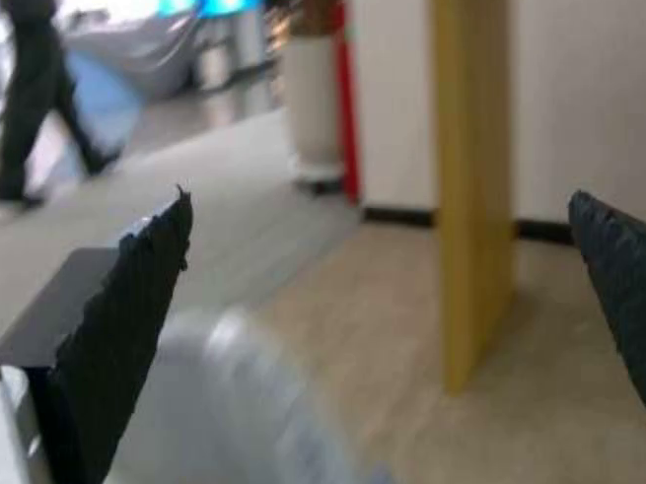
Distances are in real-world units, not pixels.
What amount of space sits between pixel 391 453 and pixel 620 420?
1.152 ft

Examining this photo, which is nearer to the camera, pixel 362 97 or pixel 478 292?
pixel 478 292

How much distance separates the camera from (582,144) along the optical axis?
1220mm

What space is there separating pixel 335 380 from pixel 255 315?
0.359 metres

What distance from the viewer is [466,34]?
2.422 feet

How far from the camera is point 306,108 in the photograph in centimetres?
198.5

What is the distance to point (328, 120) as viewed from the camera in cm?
195.0

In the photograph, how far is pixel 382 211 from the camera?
1.650 metres

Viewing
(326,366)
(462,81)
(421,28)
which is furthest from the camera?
(421,28)

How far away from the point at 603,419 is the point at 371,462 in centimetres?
36.1

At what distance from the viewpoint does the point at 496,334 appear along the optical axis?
3.126 ft

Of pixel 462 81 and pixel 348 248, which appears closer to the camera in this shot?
pixel 462 81

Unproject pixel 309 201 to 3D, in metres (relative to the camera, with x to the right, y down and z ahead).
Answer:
(-0.053, -0.127, 1.963)

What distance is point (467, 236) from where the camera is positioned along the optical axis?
783 millimetres

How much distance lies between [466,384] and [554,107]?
700mm

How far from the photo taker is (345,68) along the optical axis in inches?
71.52

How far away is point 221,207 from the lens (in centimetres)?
211.9

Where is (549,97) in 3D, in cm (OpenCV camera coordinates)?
(60.8, -29.1, 124.0)

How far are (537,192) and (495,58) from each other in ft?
1.839

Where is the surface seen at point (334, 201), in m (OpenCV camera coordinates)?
(0.050, -0.123, 1.895)

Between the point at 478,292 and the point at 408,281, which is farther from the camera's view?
the point at 408,281

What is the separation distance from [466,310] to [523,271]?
403 millimetres

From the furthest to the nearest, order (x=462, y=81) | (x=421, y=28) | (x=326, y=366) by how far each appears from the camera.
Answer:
(x=421, y=28) > (x=326, y=366) > (x=462, y=81)
